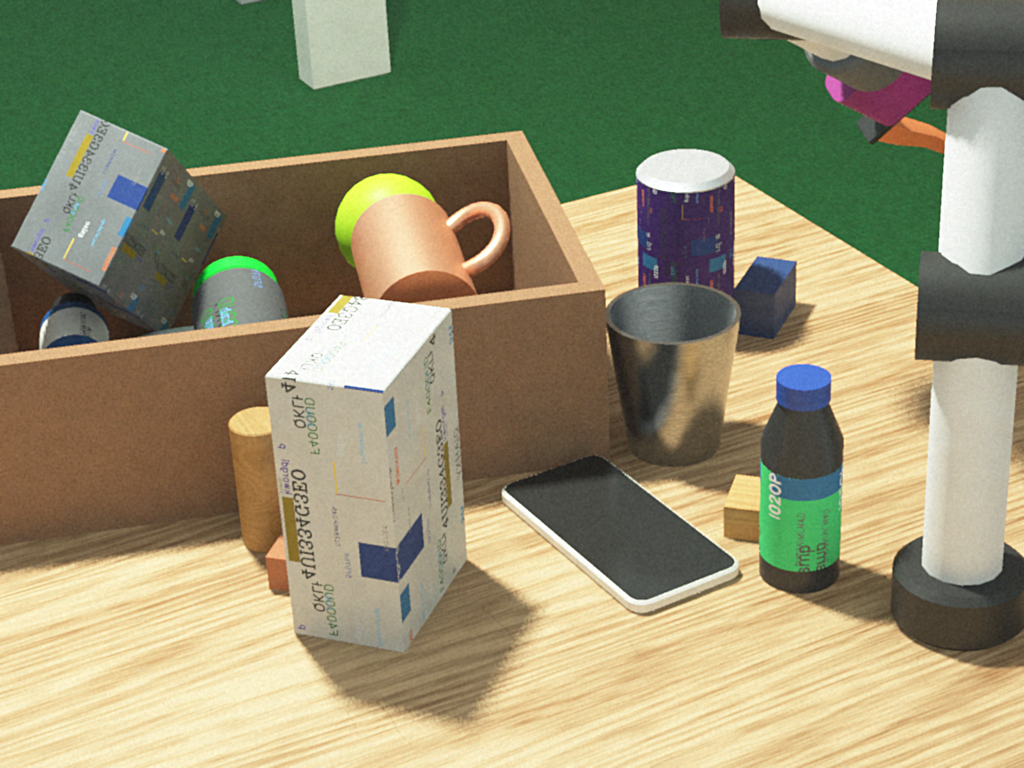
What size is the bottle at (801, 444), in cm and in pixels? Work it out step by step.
True size ~ 13.3 cm
Opposite edges: (799, 593), (803, 364)
Size in the image = sqrt((803 - 799)**2 + (593 - 364)**2) = 229 px
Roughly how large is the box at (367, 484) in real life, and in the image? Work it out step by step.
True size ~ 19.3 cm
Opposite edges: (355, 297), (378, 647)
Size in the image = sqrt((378 - 355)**2 + (647 - 297)**2) = 351 px
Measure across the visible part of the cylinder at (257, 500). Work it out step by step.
True size ~ 8.6 cm
Opposite edges: (247, 409), (264, 552)
Size in the image = sqrt((264 - 247)**2 + (552 - 409)**2) = 144 px
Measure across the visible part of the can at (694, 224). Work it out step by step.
True size ~ 6.5 cm
Opposite edges: (637, 224), (734, 224)
Size in the image = 734 - 637 = 97 px
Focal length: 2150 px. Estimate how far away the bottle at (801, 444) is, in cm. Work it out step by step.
Depth = focal length * true size / size in the image = 2150 * 13.3 / 229 = 124.9 cm
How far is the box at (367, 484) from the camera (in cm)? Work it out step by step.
Depth = focal length * true size / size in the image = 2150 * 19.3 / 351 = 118.2 cm
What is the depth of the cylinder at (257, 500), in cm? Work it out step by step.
Depth = focal length * true size / size in the image = 2150 * 8.6 / 144 = 128.4 cm
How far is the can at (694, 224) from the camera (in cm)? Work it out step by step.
Depth = focal length * true size / size in the image = 2150 * 6.5 / 97 = 144.1 cm
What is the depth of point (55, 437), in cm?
126.2
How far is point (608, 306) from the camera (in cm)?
132.5
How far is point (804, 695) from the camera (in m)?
1.126
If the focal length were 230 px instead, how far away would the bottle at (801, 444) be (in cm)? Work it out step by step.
Depth = focal length * true size / size in the image = 230 * 13.3 / 229 = 13.4 cm
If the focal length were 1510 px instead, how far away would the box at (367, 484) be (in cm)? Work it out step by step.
Depth = focal length * true size / size in the image = 1510 * 19.3 / 351 = 83.0 cm
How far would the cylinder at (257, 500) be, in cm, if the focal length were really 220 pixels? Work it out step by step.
Depth = focal length * true size / size in the image = 220 * 8.6 / 144 = 13.1 cm
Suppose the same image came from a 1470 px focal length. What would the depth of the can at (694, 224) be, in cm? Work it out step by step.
Depth = focal length * true size / size in the image = 1470 * 6.5 / 97 = 98.5 cm
